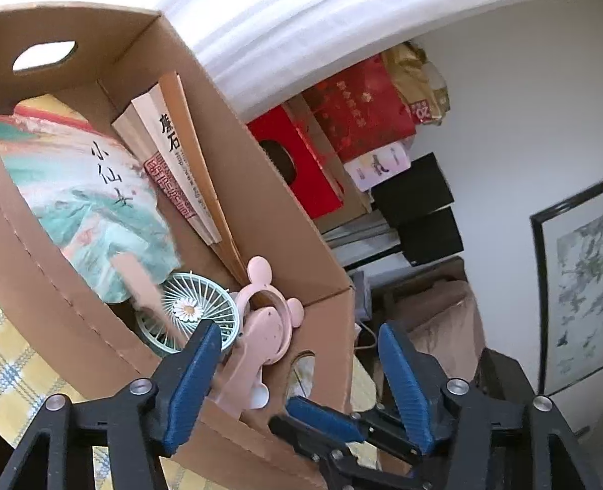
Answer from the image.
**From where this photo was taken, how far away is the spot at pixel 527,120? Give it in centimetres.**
88.1 centimetres.

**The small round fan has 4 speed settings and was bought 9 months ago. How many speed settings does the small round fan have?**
4 speed settings

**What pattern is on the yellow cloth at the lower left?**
A plaid or checked pattern

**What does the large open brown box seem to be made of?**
It seems to be made of cardboard.

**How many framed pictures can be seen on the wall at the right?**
One

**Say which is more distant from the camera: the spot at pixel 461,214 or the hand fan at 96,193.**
The spot at pixel 461,214.

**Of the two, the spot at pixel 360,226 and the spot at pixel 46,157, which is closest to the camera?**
The spot at pixel 46,157.

